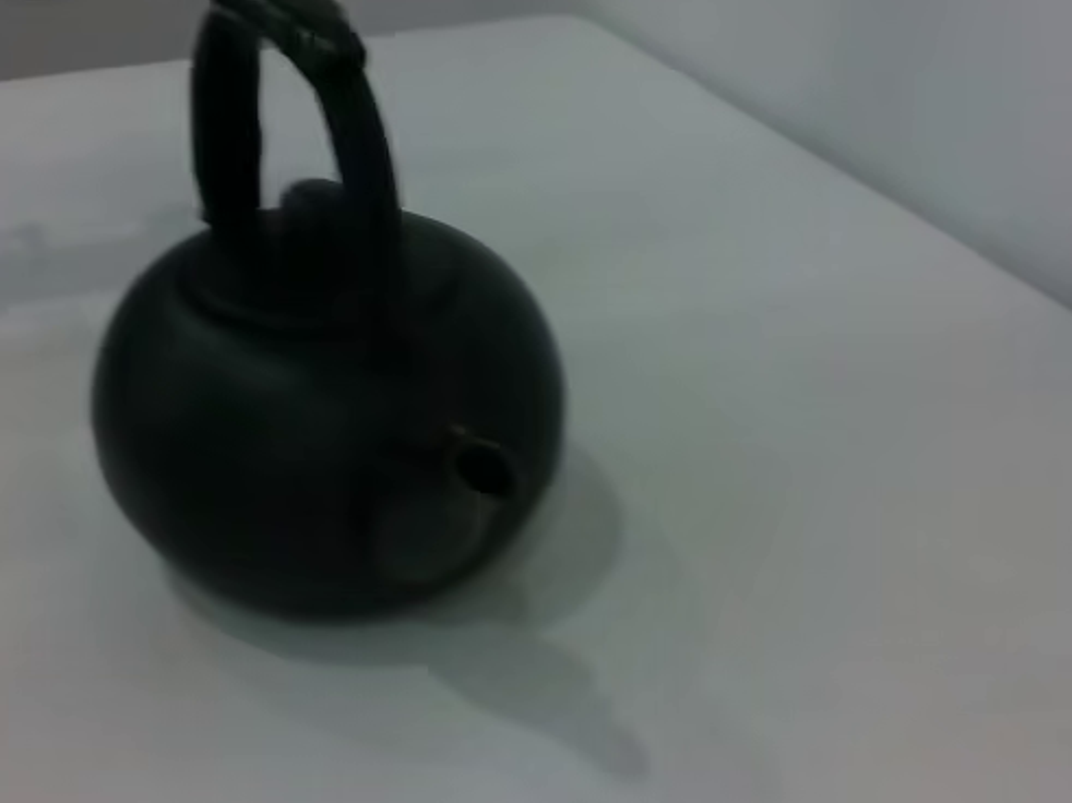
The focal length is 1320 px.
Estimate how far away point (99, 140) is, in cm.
64.5
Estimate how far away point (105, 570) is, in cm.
38.4
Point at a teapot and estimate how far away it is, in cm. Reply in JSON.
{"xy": [324, 420], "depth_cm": 31.4}
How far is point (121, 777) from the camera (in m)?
0.32
